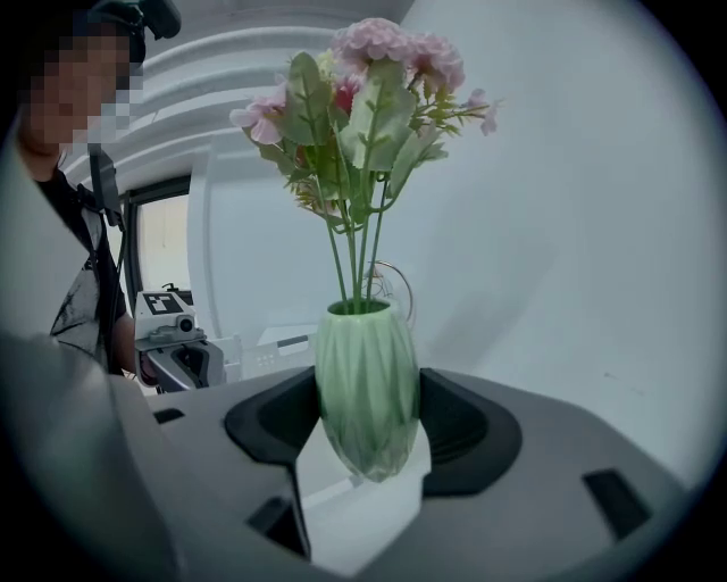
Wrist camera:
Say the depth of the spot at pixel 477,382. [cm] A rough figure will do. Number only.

6

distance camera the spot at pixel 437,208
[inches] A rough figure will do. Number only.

15

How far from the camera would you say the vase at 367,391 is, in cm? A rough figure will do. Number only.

7

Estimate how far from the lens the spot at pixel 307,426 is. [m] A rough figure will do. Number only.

0.07

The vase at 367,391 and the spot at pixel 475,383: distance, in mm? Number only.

48

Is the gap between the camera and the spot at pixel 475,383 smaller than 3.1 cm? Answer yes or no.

No

